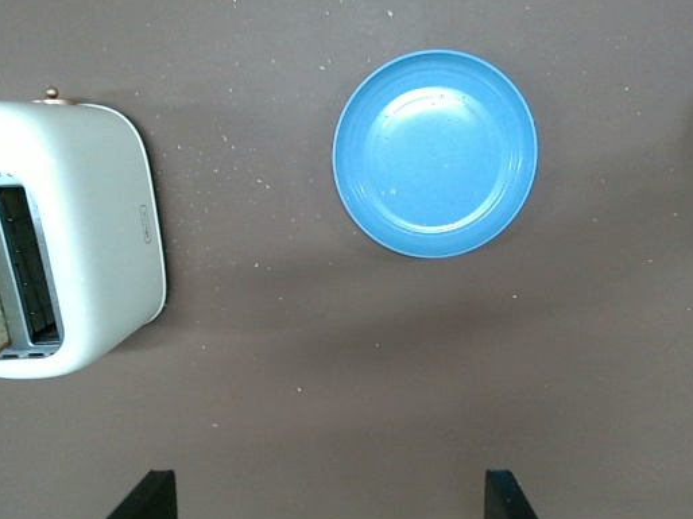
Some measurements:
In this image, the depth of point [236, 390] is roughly 61.1 centimeters.
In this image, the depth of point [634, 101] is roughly 51.1 centimeters.
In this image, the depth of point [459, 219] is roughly 53.7 centimeters.
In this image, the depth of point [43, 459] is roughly 64.9 centimeters.
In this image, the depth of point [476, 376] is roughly 58.9 centimeters.
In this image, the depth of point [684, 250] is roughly 54.1 centimeters.
